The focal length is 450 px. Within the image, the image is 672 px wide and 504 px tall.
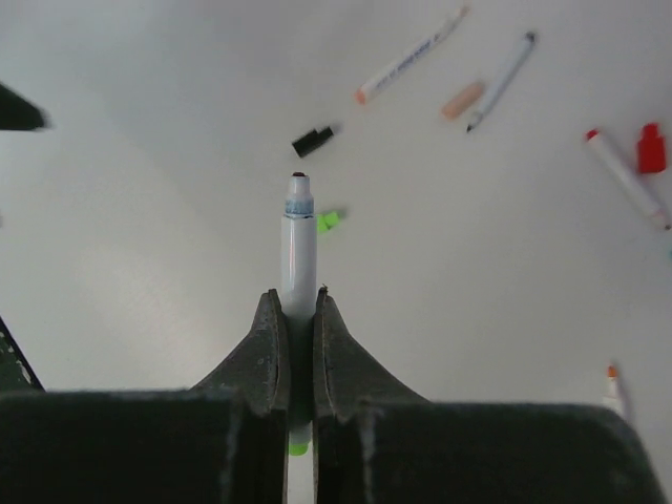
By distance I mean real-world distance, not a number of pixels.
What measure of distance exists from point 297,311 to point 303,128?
0.283 meters

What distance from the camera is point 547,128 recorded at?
0.346m

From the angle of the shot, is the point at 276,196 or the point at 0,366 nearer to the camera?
the point at 276,196

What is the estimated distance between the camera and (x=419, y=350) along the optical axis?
343 millimetres

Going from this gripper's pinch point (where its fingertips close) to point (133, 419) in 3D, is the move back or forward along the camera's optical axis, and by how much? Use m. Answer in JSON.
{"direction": "back", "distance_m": 0.117}

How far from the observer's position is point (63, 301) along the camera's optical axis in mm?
394

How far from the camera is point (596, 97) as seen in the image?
0.343 m

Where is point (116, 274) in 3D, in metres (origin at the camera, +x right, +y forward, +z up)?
(-0.195, 0.388, -0.020)

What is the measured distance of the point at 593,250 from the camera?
13.09 inches

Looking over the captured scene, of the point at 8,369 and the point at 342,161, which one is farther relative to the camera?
the point at 8,369

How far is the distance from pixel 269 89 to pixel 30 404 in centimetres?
38.3

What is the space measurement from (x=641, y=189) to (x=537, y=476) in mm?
362

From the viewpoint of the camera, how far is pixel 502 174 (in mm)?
347

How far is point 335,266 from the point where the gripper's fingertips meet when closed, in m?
0.210

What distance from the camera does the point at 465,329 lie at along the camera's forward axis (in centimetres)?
34.0

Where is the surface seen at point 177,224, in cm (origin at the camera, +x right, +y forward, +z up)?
(-13.7, 38.4, 2.4)

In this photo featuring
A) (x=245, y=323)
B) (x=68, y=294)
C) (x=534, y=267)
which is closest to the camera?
(x=534, y=267)

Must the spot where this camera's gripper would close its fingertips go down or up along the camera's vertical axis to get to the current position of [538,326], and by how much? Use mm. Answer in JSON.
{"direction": "down", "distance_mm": 36}

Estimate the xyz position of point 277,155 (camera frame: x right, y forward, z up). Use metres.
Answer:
(-0.049, 0.376, 0.080)

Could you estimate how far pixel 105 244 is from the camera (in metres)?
0.392

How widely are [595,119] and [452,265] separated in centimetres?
14.9

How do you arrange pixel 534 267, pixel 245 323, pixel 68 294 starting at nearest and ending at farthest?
pixel 534 267 < pixel 245 323 < pixel 68 294

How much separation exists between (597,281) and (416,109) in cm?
18.4

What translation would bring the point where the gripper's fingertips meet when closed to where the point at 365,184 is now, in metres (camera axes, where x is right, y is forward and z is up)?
(0.034, 0.213, 0.071)

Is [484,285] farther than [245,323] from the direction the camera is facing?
No

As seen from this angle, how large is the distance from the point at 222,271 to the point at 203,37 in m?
0.213

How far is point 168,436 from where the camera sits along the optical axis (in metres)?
0.032
